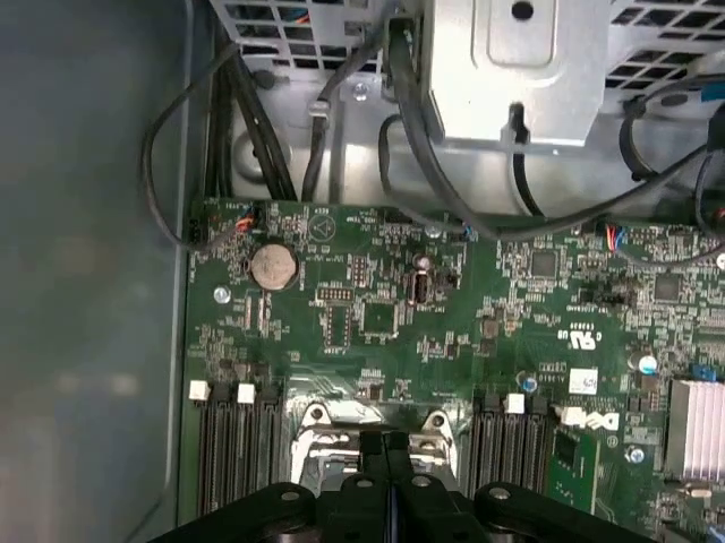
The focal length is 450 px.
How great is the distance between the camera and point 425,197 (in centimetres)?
21.5

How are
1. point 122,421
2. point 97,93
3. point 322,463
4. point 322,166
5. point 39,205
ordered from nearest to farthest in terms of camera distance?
point 39,205, point 97,93, point 122,421, point 322,463, point 322,166

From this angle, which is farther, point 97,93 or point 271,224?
point 271,224

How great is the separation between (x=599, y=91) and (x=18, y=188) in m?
0.150

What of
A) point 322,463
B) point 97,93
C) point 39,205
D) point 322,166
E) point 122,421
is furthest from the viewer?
point 322,166

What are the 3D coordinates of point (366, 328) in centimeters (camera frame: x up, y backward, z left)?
(-2.4, -20.6, -0.3)

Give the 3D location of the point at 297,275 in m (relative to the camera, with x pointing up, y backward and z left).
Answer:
(0.001, -0.205, 0.028)

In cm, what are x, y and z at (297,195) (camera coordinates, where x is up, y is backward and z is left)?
(4.0, -22.0, 3.0)

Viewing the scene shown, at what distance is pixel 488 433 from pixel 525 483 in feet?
0.092

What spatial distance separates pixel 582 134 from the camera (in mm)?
123

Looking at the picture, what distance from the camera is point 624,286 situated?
0.674ft

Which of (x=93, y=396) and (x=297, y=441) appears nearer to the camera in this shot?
(x=93, y=396)

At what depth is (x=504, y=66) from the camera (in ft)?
0.400

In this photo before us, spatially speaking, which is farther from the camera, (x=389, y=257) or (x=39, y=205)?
(x=389, y=257)

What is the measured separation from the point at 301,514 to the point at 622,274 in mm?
179

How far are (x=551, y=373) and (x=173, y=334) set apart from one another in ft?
0.564

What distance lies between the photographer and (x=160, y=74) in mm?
172

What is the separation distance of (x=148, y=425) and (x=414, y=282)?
0.123 m

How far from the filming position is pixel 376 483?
0.110 metres

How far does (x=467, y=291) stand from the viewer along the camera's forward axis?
0.205m

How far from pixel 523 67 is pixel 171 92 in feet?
0.450

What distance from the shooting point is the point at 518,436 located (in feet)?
0.666

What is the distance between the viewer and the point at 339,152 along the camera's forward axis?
0.218 m
